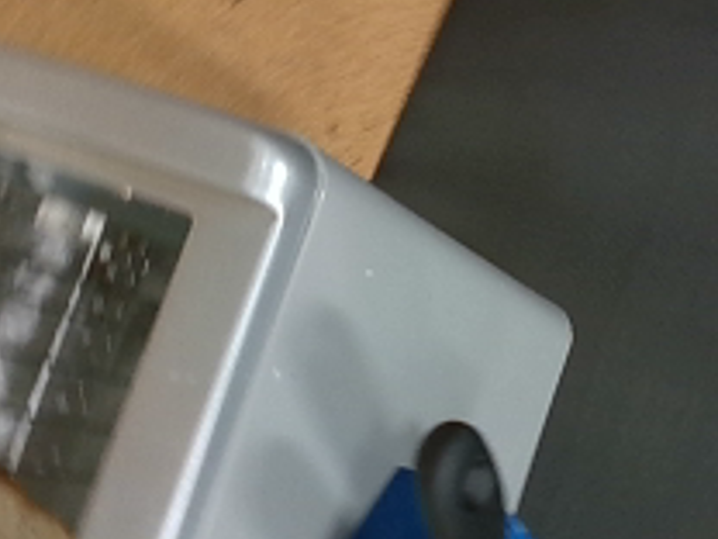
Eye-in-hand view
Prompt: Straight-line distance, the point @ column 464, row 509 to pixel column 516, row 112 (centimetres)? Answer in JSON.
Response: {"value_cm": 44.8}

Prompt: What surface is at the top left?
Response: It is a light brown wooden surface.

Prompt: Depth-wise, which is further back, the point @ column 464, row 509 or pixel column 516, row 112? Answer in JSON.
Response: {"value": "pixel column 516, row 112"}

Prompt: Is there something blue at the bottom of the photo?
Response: Yes, part of something blue is visible at the bottom edge.

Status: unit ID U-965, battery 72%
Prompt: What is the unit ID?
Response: The unit ID is U-965.

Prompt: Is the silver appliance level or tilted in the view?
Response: Tilted

